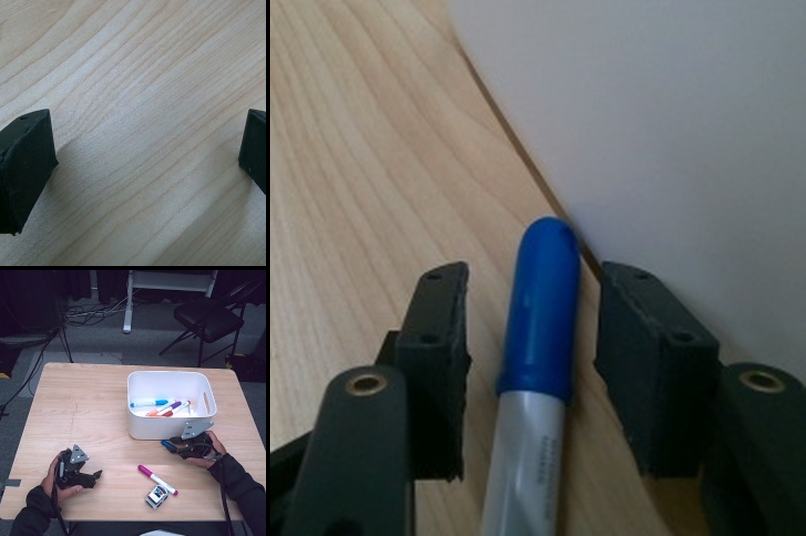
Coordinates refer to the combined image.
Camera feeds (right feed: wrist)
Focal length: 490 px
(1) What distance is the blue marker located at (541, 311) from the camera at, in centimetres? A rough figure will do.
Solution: 12 centimetres from the camera.
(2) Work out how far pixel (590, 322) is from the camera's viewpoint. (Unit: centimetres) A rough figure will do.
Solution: Approximately 13 centimetres.
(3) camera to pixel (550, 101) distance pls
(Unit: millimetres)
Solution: It's about 118 millimetres away.
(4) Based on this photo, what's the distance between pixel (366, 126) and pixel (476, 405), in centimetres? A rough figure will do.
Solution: The distance is about 9 centimetres.
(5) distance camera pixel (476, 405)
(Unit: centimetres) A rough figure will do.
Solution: It's about 12 centimetres away.
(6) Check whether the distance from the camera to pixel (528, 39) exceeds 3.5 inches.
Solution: Yes.
